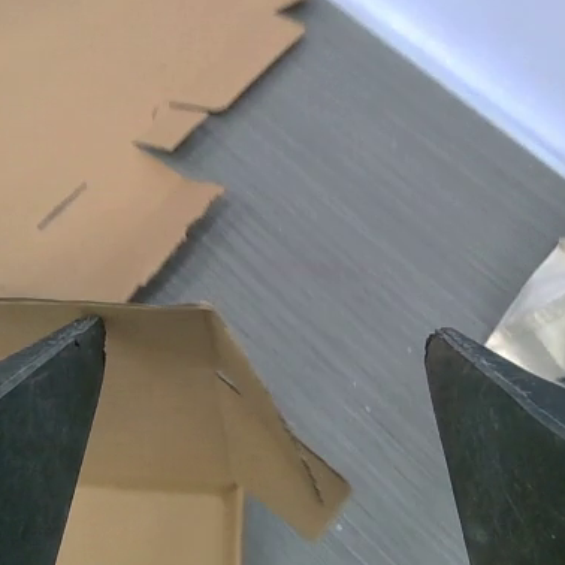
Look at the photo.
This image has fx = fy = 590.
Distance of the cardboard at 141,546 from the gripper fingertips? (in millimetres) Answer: 321
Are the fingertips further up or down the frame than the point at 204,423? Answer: up
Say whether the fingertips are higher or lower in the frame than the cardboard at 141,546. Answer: higher
